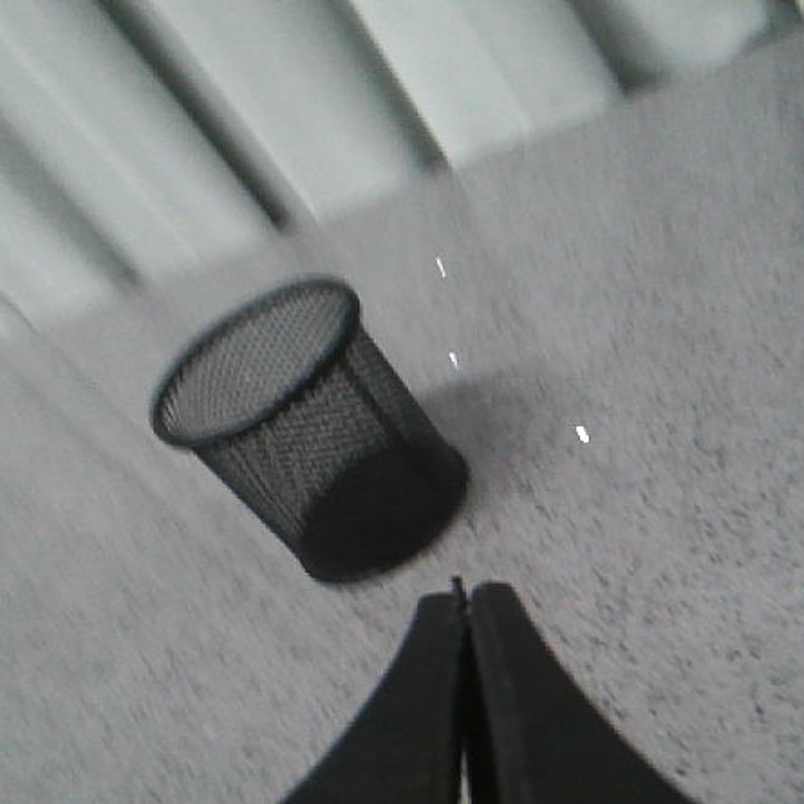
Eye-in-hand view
Prompt: In this wrist-cam shot, is the bucket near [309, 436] right of the fingers? Answer in JSON.
Response: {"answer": false}

Prompt: Quick check: fingertips to the bucket, along the approach axis, how far, in millimeters? Answer in JSON.
Response: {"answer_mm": 189}

